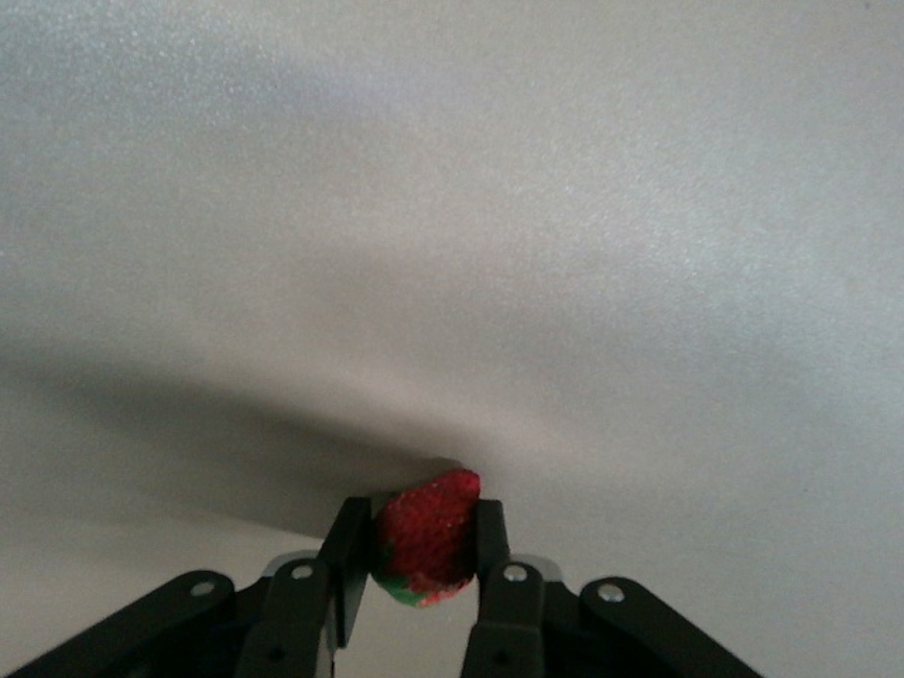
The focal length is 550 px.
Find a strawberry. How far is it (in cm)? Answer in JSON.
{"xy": [424, 541], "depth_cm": 14.2}
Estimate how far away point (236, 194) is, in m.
0.133
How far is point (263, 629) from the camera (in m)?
0.091
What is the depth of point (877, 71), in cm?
14.0
